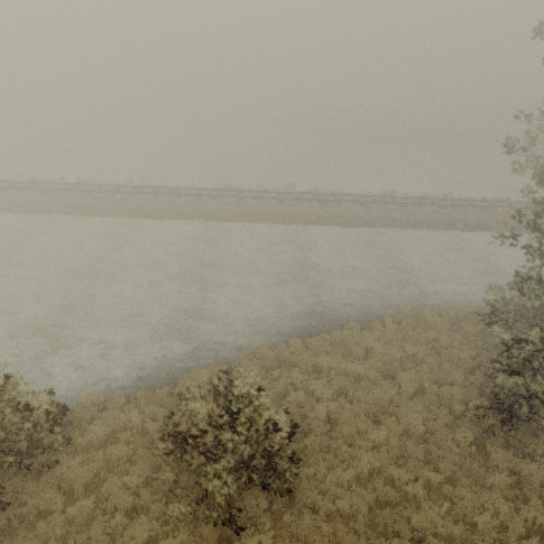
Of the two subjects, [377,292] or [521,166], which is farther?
[377,292]

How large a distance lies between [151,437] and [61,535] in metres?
3.16

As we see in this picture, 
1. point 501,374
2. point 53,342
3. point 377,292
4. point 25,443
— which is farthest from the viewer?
point 377,292

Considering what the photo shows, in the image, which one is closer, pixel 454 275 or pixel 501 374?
pixel 501 374

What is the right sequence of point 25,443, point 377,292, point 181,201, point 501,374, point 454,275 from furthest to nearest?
point 181,201 → point 454,275 → point 377,292 → point 501,374 → point 25,443

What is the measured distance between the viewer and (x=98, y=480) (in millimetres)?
13199

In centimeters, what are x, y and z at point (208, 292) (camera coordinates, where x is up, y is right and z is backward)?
(-76, -289, -2292)

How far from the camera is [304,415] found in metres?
15.5

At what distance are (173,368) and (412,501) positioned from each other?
27.1 feet

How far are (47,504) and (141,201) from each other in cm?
2246

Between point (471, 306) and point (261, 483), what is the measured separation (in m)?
13.8

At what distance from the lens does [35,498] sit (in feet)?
40.2

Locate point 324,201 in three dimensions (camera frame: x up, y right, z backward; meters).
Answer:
(4.97, 3.64, -33.94)

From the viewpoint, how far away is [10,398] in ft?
39.7

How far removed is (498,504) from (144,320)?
1330cm

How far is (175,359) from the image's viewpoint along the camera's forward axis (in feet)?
59.3

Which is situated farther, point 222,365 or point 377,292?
point 377,292

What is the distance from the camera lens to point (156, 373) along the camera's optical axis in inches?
680

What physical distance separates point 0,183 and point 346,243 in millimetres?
23899

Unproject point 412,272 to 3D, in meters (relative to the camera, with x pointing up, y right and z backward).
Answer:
(0.18, 7.25, -26.30)
